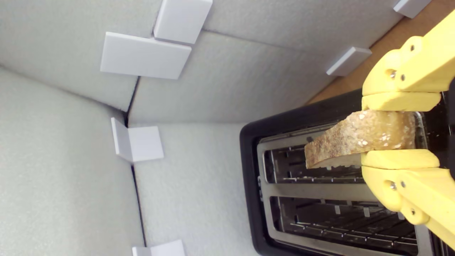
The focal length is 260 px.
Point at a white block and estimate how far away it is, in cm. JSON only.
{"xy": [138, 56], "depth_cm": 41.2}
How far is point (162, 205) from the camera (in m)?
0.510
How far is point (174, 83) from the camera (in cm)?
49.7
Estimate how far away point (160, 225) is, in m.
0.487
